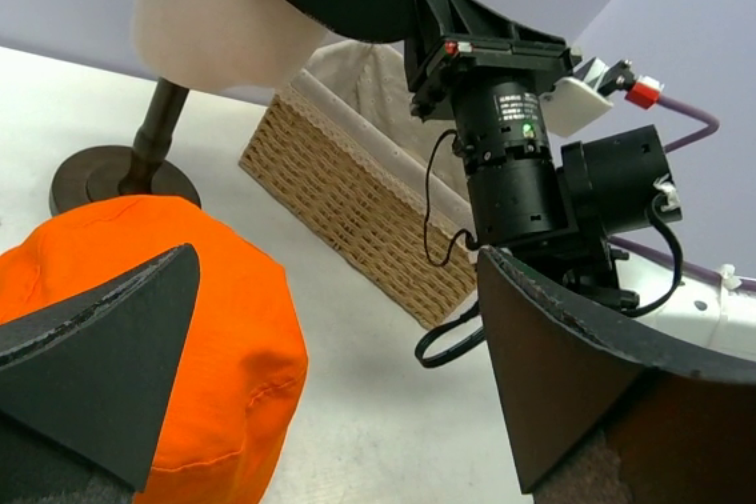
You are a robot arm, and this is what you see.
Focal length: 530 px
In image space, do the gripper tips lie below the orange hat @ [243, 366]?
No.
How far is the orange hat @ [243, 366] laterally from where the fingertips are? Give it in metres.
Close to 0.050 m left.
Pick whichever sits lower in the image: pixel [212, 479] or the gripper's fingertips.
Pixel [212, 479] is lower in the image.
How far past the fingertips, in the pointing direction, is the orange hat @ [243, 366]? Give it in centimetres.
1.3 cm forward.
